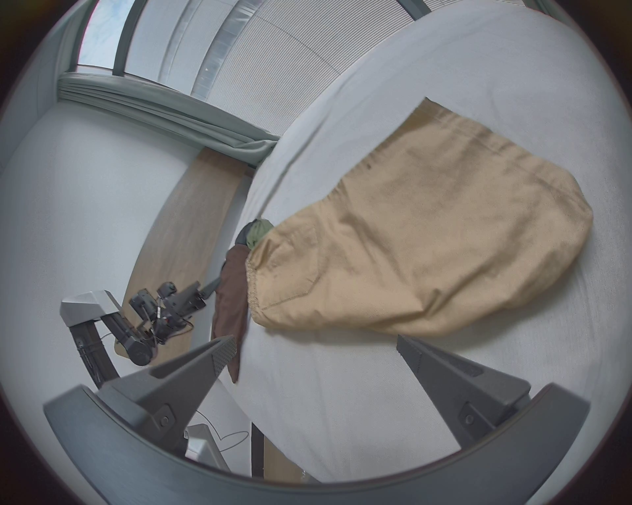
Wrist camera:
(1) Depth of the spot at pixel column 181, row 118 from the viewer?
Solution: Close to 30.8 inches.
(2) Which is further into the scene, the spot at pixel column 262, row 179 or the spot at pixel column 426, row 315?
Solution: The spot at pixel column 262, row 179, by depth.
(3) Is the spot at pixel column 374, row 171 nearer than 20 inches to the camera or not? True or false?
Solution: True.
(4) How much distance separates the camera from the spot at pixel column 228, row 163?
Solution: Its depth is about 45.2 inches.
